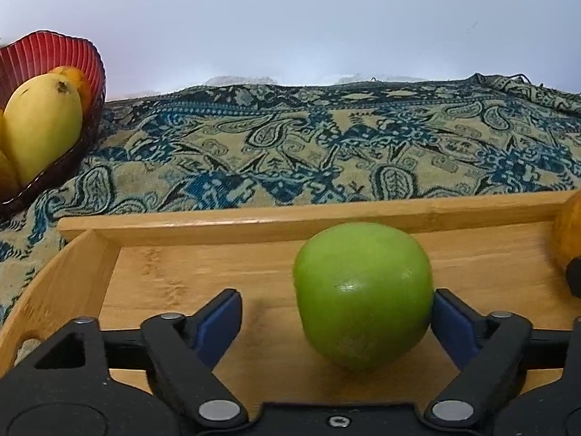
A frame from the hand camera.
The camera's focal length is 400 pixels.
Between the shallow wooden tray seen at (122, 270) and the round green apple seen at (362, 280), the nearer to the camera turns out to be the round green apple.
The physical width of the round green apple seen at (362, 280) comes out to 0.05 m.
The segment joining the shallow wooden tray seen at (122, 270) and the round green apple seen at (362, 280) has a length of 0.15 m.
